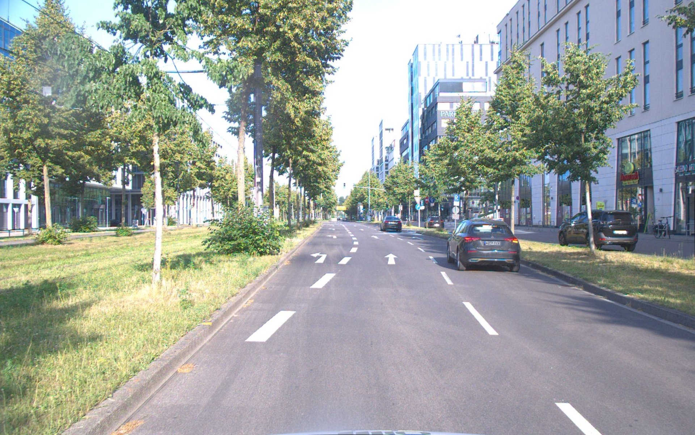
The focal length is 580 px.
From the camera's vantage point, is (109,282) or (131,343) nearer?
(131,343)

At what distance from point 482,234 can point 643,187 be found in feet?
101

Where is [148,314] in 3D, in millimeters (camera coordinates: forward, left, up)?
(7687, 2686, -1262)

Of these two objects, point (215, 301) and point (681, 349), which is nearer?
point (681, 349)

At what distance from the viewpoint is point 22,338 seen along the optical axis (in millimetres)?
6530

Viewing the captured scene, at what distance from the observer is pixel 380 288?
12.9 meters

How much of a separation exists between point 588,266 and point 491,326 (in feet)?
28.2

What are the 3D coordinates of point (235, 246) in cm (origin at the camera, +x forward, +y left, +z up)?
(1857, 374, -99)

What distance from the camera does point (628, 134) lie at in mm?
43401

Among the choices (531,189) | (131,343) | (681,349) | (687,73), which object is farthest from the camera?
(531,189)

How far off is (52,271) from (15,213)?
6282cm

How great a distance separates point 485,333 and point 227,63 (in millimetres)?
5541

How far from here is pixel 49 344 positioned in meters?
6.10

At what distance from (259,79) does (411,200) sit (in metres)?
58.4

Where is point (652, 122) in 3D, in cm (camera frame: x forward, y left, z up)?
(4019, -2059, 600)

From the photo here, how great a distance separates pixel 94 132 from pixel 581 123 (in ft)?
80.0

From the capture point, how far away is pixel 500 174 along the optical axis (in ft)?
91.6

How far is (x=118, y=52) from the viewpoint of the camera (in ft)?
30.4

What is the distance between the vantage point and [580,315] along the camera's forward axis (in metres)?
9.58

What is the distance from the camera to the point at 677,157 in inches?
1486

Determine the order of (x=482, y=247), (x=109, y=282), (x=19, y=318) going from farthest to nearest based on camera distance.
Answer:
(x=482, y=247) → (x=109, y=282) → (x=19, y=318)

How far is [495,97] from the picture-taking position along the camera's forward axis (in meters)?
28.9

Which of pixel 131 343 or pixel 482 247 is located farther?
pixel 482 247
